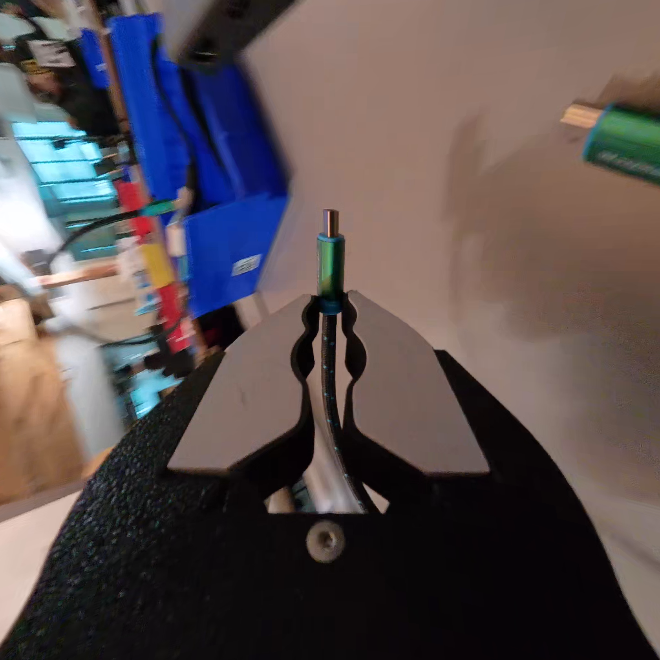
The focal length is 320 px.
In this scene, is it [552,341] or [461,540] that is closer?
[461,540]

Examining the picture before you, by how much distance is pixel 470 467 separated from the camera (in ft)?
0.210

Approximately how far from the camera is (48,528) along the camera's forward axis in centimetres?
40.2

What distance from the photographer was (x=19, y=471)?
4.154 metres

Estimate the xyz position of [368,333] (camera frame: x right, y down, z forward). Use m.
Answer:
(0.012, 0.001, 0.102)

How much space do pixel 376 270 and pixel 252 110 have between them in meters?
0.227

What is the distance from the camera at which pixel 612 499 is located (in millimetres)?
135

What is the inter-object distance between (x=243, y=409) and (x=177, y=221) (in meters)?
0.298

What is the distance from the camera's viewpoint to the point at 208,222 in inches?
10.72

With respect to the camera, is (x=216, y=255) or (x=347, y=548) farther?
(x=216, y=255)

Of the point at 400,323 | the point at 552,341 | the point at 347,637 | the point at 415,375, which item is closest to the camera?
the point at 347,637

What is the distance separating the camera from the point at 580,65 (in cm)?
10.0

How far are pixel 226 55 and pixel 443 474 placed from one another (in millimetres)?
113

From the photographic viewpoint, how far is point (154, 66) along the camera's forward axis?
0.882ft

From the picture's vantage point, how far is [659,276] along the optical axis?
10.1 cm

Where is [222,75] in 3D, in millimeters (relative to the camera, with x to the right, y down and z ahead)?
(-102, -241, 294)
